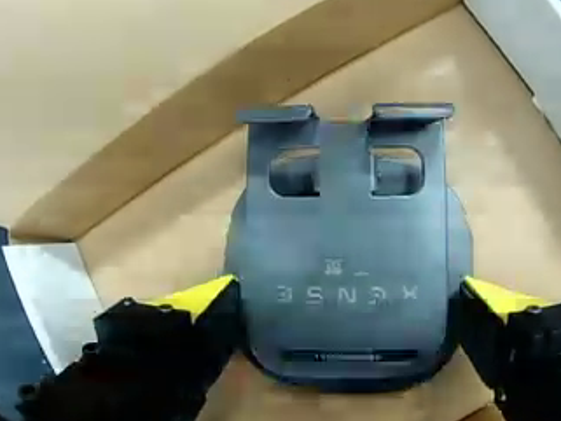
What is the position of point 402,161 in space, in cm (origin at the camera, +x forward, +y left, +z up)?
(9.8, -3.4, 1.3)

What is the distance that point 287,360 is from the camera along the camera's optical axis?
10.5 centimetres

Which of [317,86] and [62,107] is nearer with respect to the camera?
[62,107]

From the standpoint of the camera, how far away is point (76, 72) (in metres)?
0.085

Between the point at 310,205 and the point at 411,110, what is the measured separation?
36mm

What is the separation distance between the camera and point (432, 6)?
10.2 cm

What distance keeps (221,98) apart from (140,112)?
0.081 feet

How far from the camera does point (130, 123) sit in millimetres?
97

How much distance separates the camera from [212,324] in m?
0.093

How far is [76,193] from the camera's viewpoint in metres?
0.112

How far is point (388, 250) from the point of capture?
9.4 centimetres

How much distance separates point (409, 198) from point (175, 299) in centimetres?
6.9

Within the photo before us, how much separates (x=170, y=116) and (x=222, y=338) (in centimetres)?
6.4

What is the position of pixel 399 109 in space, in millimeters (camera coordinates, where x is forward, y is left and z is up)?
(86, -29, 25)

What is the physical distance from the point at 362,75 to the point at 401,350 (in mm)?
89

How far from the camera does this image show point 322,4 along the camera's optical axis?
0.281 feet

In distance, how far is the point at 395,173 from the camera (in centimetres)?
9.8

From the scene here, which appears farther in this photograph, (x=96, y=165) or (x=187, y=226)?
(x=187, y=226)

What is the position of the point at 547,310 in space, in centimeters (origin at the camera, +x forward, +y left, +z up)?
(6.4, -5.6, -2.5)

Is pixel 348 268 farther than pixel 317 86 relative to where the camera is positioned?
No

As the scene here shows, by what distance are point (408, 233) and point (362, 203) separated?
0.014m
